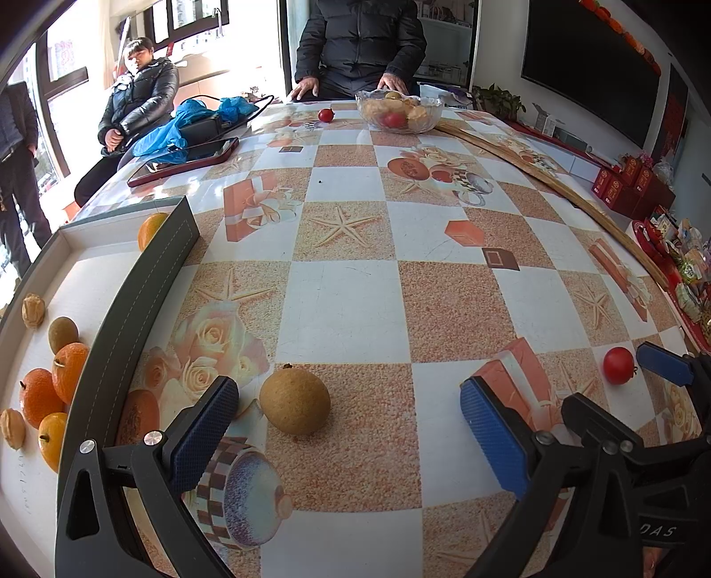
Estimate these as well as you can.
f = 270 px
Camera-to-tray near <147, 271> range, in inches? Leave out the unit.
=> 4.9
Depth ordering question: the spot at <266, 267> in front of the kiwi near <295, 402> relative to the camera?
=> no
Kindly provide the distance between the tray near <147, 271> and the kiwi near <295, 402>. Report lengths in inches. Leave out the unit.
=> 4.5
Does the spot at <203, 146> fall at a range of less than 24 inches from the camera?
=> yes
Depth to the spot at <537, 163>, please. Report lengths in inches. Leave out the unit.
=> 11.4
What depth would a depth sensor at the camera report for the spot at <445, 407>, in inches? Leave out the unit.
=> 4.3
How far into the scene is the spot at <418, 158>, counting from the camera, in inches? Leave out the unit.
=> 10.2
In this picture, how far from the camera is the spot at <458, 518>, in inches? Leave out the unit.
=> 3.1
